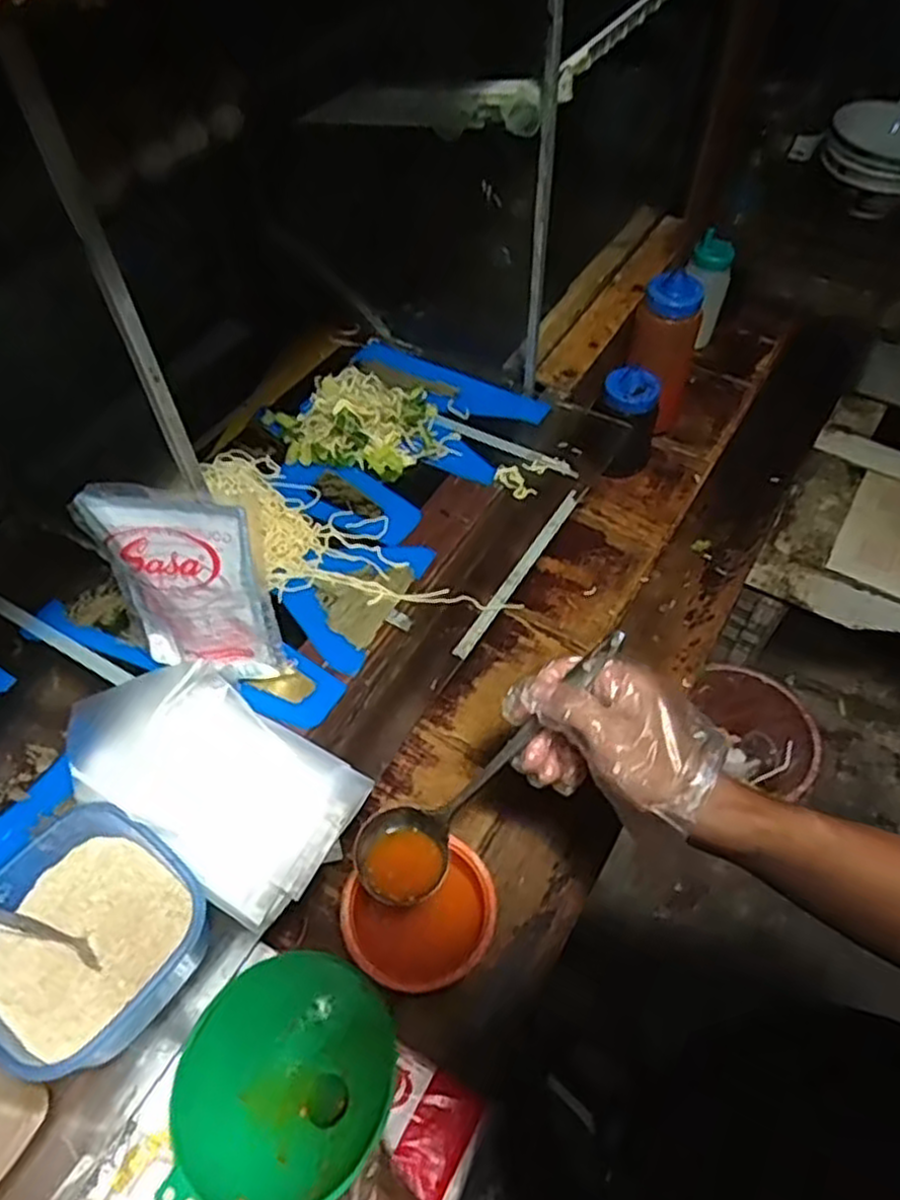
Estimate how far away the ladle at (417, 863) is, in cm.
48.1
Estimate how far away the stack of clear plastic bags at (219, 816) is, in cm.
50.9
